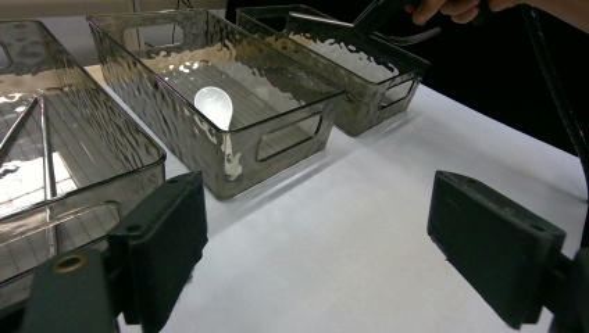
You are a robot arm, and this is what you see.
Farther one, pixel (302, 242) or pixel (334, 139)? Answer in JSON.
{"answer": "pixel (334, 139)"}
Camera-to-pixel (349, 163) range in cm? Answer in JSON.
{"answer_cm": 34.5}
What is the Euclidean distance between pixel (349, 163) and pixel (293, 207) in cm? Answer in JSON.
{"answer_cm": 10.1}
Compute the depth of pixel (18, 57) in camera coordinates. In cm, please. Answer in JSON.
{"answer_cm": 30.6}
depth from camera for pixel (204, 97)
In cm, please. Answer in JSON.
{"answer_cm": 34.8}
